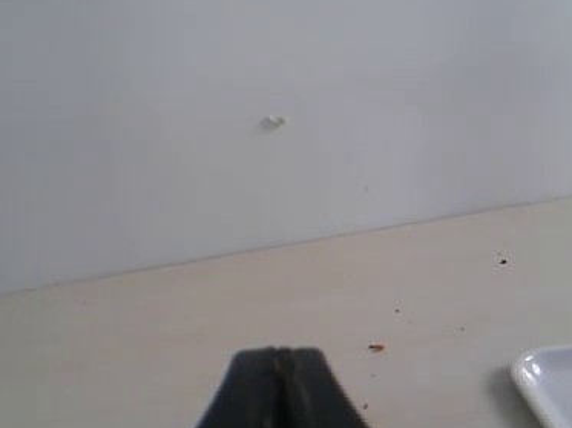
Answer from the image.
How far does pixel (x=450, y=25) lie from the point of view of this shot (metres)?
about 0.660 m
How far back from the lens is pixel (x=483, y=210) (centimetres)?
about 74.5 cm
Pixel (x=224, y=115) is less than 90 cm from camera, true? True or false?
true
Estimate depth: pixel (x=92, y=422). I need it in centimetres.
about 48.3 cm
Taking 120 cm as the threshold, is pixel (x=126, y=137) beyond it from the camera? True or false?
false
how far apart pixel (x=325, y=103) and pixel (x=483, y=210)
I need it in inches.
about 7.9 in
